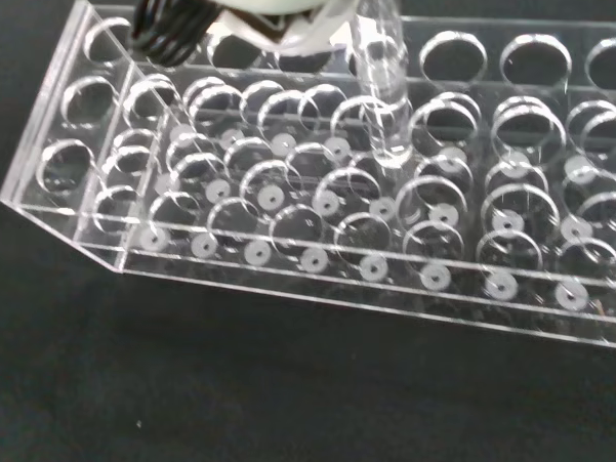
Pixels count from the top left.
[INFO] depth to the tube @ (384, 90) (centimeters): 21
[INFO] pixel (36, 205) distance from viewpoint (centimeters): 21
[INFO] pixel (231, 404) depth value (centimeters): 24
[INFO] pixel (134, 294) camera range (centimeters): 26
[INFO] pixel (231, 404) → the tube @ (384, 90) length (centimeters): 13
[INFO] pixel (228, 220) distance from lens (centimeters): 26
